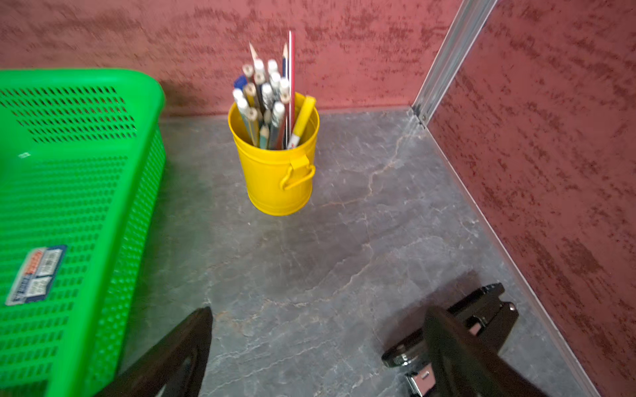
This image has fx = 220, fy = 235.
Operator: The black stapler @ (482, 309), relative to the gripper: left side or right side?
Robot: right
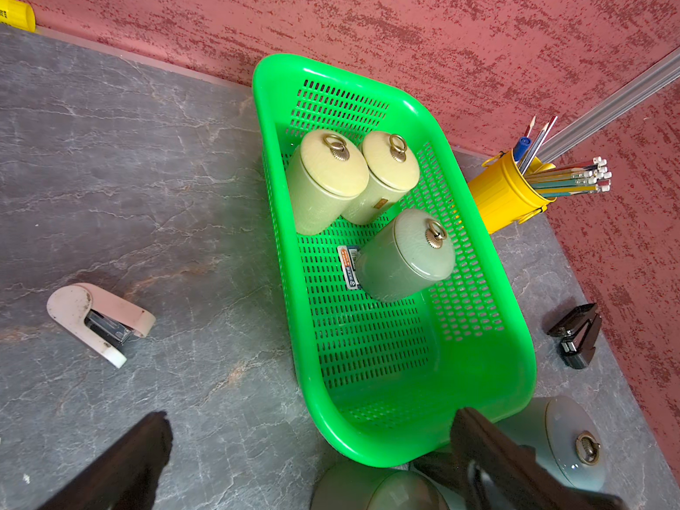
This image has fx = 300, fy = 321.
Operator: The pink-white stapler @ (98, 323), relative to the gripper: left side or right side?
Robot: left
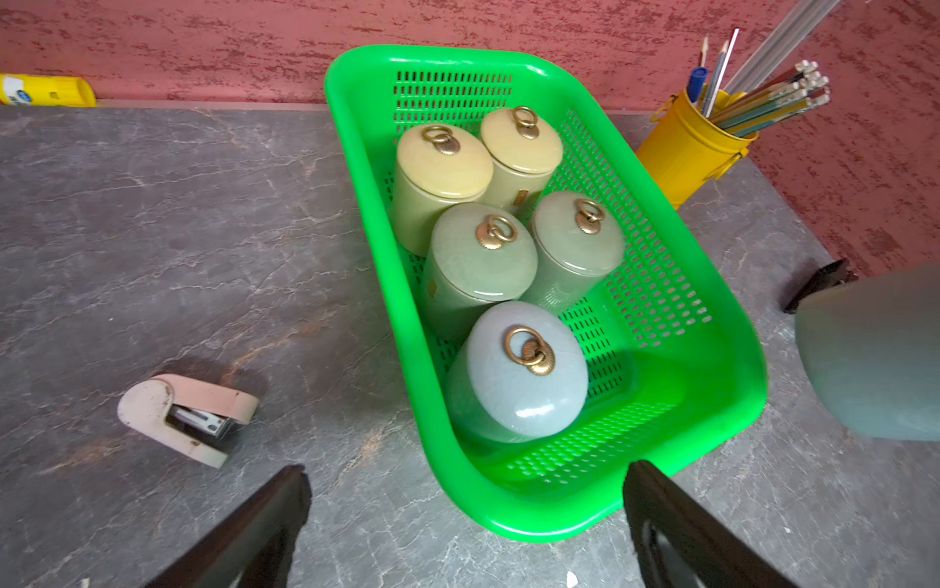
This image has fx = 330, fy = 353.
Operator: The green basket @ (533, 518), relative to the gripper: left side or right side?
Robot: right
